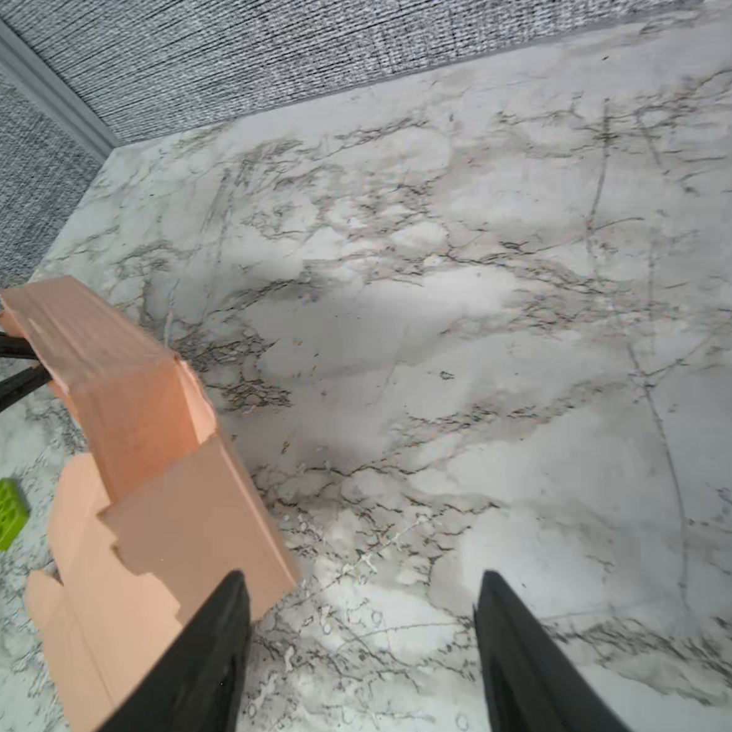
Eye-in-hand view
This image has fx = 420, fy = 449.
Prompt: How far does the small green brick sit to either side of the jaws in inches? Just the number. Count right as positive.
Response: -13

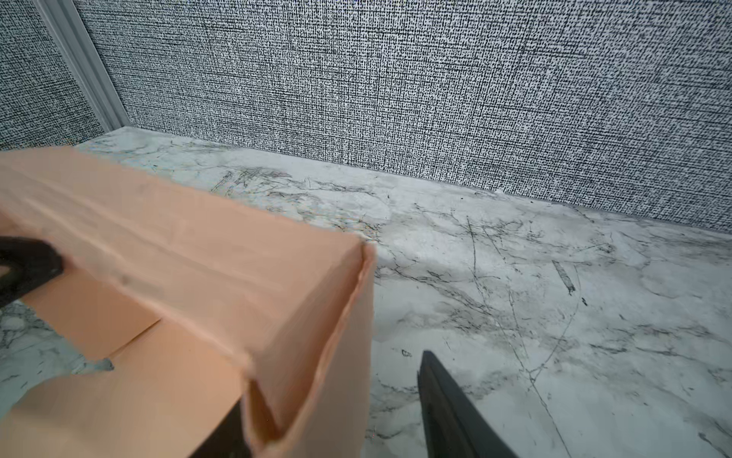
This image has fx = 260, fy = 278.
Prompt: How far does the box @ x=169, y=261 sit to either side of the jaws in inches? Just the number. Positive means right.
Response: -2

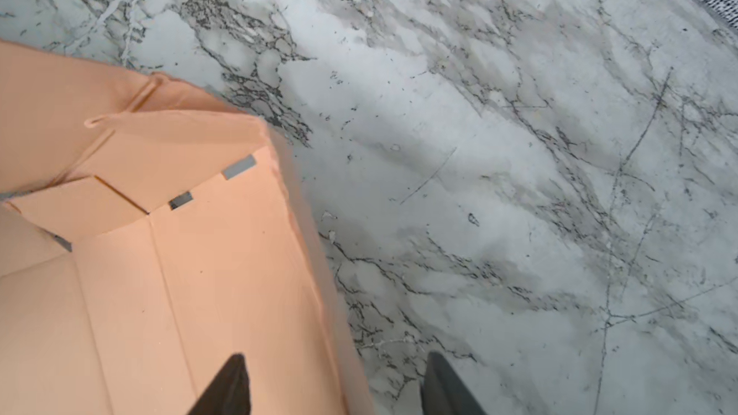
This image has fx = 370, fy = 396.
Prompt: How far does the paper box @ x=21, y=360 sit to either side of the jaws in inches? Just the number. Positive means right.
Response: -6

